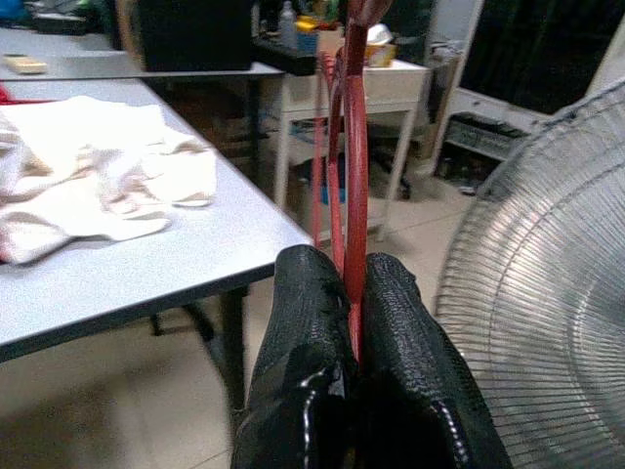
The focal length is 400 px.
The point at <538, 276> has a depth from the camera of 30.6 cm.
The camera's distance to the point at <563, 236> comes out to 29.9 cm.
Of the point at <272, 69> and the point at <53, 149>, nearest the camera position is the point at <53, 149>.
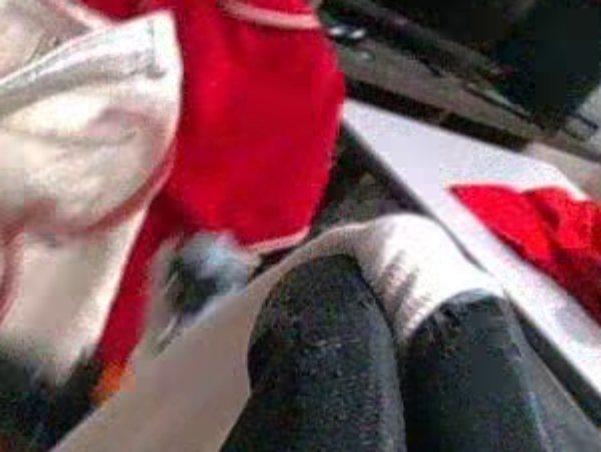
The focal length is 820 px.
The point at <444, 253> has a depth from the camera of 8.7 cm.
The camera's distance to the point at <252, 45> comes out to 74.5 cm.
